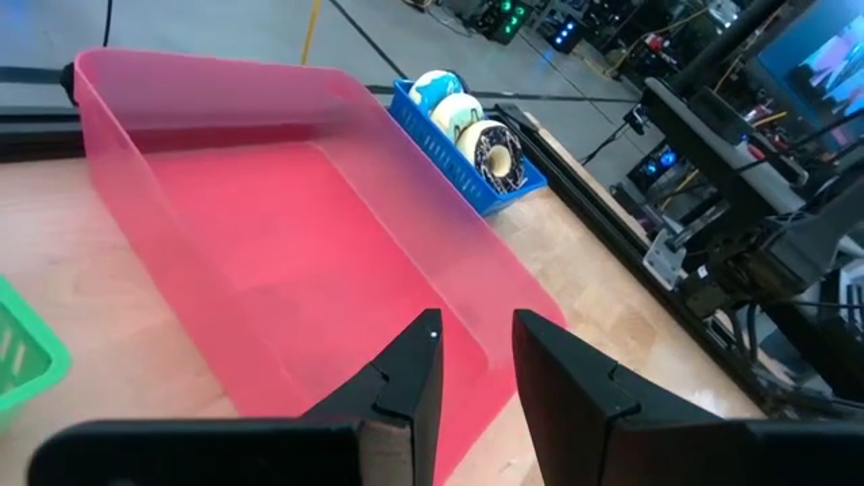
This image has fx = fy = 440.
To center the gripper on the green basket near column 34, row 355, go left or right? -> left
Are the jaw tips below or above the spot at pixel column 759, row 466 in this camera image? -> above
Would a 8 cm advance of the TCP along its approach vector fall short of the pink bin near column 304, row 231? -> yep
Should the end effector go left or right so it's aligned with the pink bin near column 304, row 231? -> left
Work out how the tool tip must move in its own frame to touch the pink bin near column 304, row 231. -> 101 mm left; 36 mm down; 189 mm forward
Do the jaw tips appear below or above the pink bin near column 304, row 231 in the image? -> below
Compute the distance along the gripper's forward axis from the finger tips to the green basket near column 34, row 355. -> 22 mm
